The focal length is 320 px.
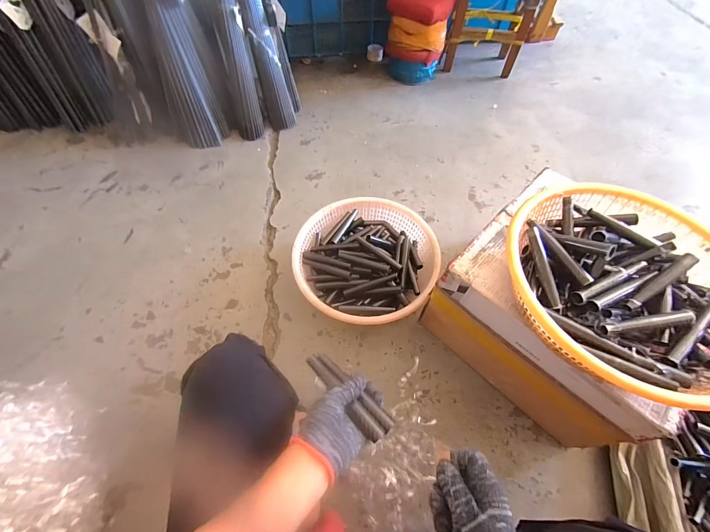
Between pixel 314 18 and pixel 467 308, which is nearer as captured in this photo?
pixel 467 308

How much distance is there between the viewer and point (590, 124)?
134.9cm

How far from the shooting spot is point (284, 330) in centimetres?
90.0

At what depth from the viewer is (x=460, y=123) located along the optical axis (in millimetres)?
1382

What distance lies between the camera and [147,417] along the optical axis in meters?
0.759

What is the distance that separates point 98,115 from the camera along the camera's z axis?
1.312m

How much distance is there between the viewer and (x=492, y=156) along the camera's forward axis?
1271mm

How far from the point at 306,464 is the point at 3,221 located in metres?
1.364

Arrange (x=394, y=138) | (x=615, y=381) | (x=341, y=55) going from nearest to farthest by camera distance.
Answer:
1. (x=615, y=381)
2. (x=394, y=138)
3. (x=341, y=55)

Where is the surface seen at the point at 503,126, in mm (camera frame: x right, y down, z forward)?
(643, -605, 1376)

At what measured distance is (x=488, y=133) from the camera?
1354 millimetres

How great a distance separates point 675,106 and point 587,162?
1.685ft

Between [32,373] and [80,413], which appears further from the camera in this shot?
[32,373]

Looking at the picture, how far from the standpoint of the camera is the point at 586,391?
0.584 metres

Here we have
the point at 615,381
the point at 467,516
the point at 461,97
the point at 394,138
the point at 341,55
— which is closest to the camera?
the point at 467,516

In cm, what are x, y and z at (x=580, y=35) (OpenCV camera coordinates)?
(126.9, -129.5, 178.2)

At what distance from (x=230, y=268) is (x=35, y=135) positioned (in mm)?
1054

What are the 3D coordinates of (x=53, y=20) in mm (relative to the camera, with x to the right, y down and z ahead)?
(-1032, -842, 1086)

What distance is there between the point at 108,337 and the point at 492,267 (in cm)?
101.1

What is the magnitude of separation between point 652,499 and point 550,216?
0.629 metres

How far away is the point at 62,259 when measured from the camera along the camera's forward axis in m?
0.987

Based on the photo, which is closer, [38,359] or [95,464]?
[95,464]

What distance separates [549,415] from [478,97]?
1.338 meters
